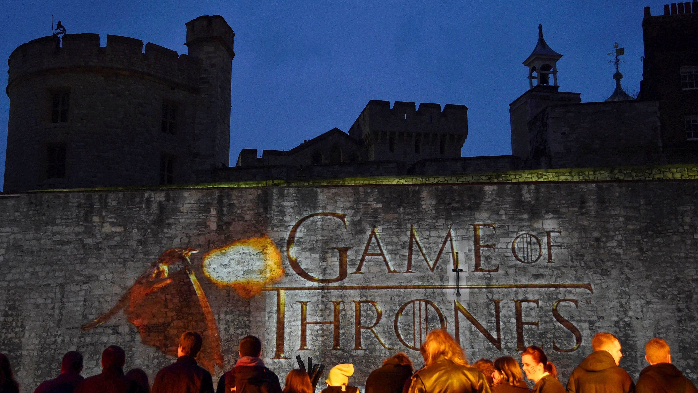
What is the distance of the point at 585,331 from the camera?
1473 centimetres

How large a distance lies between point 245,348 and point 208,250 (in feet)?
32.7

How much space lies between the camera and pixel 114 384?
590cm

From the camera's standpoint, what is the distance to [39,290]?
15.7m

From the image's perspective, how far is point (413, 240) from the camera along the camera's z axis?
1559 centimetres

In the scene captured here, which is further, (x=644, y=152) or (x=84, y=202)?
(x=644, y=152)

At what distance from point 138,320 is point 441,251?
7091 millimetres

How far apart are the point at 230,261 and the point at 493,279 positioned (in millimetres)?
6040

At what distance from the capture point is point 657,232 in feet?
50.1

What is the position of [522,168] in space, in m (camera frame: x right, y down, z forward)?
(5.35, -0.85, 20.77)

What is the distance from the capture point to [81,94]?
67.1ft

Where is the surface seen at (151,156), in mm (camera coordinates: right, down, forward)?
(-6098, -1240, 20828)

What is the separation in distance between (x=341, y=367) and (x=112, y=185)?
1575 centimetres

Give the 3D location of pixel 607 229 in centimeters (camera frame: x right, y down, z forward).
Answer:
(588, 75, 1534)

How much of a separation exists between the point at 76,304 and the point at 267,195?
5.04 meters

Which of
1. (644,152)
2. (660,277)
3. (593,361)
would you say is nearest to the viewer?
(593,361)

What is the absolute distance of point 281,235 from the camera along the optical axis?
15797mm

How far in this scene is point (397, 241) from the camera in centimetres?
1561

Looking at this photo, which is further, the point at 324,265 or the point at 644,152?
the point at 644,152

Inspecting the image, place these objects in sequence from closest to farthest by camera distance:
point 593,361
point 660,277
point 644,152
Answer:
point 593,361 < point 660,277 < point 644,152

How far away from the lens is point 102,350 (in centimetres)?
1515

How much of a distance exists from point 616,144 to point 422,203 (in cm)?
883

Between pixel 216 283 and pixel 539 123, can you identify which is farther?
pixel 539 123
